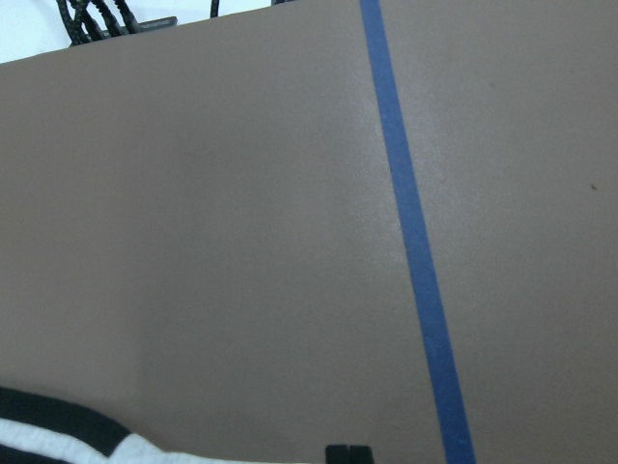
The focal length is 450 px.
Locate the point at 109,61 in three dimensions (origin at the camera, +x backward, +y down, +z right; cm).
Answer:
(-25.5, -9.7, -11.5)

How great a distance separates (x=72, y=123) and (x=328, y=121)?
140 mm

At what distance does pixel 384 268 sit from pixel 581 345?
7.9cm

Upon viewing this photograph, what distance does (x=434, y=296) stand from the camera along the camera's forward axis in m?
0.183

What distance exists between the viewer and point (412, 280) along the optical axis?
0.186 metres

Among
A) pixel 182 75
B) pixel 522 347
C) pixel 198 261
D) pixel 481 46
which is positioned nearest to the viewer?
pixel 522 347

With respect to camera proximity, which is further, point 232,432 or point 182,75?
point 182,75

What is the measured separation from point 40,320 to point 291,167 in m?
0.135

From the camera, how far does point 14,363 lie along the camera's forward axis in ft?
0.647

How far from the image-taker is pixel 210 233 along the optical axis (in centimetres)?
20.7

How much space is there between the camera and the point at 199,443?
17.5cm

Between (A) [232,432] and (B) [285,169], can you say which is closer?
(A) [232,432]

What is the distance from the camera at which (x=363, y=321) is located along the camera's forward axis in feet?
0.602

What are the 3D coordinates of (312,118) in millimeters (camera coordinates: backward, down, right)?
(-223, -56, 1)

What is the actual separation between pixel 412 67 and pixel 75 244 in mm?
187

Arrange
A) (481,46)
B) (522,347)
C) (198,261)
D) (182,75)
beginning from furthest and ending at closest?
(182,75), (481,46), (198,261), (522,347)

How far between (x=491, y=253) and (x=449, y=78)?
0.299ft

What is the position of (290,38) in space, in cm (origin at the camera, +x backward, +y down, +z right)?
(-24.3, -10.5, -1.1)

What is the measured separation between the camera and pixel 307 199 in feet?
0.678

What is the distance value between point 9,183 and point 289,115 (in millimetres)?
151

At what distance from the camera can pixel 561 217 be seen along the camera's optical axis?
0.187 m

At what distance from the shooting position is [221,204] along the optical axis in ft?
0.695

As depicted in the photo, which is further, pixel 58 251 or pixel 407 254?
pixel 58 251
